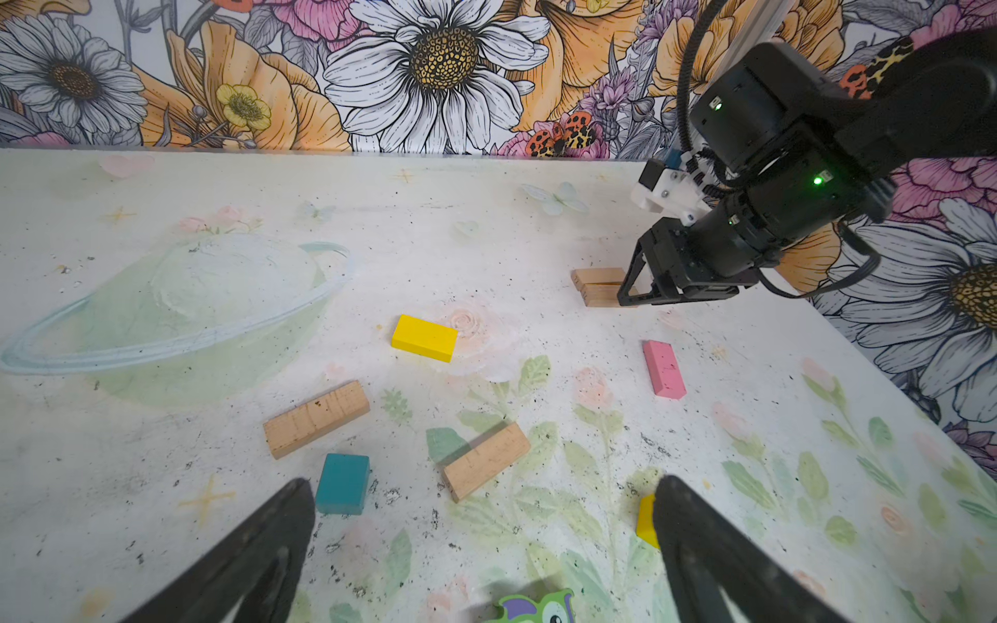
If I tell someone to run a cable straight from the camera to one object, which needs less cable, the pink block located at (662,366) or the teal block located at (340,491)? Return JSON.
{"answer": "the teal block"}

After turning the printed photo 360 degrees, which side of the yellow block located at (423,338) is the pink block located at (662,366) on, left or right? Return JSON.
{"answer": "right"}

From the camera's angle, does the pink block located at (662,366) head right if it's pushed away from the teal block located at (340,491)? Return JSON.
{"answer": "yes"}

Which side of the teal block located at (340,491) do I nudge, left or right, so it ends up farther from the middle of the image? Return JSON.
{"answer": "right"}

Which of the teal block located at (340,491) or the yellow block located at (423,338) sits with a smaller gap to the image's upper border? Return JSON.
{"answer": "the yellow block"}

